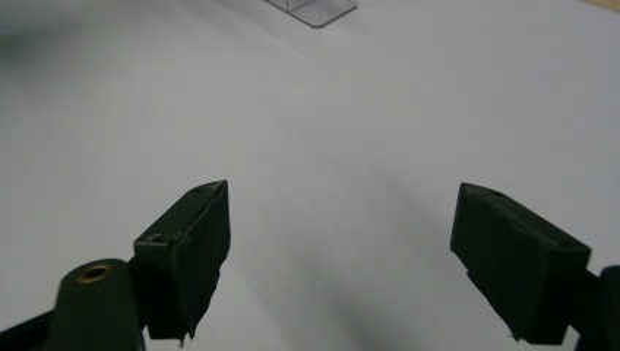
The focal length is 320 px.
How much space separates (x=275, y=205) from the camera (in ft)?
0.645

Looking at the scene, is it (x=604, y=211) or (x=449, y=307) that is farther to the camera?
(x=604, y=211)

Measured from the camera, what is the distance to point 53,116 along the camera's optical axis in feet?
0.854

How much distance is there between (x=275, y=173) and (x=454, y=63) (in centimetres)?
17.3

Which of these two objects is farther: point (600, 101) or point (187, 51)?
point (187, 51)

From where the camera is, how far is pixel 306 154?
21.7 centimetres

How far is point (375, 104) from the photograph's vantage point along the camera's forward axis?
9.39 inches

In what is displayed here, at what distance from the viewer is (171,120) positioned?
24.6 centimetres

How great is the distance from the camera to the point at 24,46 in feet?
1.062

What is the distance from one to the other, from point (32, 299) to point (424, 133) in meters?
0.256

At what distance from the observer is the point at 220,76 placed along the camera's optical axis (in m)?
0.271

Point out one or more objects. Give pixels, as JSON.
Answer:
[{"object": "organizer", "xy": [315, 12]}]

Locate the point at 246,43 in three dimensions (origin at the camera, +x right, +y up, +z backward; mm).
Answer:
(-59, 123, -296)

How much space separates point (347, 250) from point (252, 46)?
211 mm

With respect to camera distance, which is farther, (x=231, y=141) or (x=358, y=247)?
(x=231, y=141)

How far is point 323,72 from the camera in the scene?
0.264 m

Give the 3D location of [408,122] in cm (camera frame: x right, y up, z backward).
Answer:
(7.0, 3.8, -22.6)

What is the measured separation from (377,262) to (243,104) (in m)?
0.156
